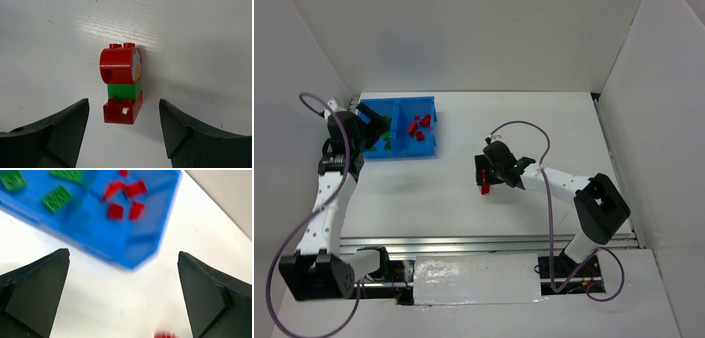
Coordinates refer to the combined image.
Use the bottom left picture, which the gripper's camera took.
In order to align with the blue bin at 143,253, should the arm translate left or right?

right

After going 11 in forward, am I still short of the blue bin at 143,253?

no

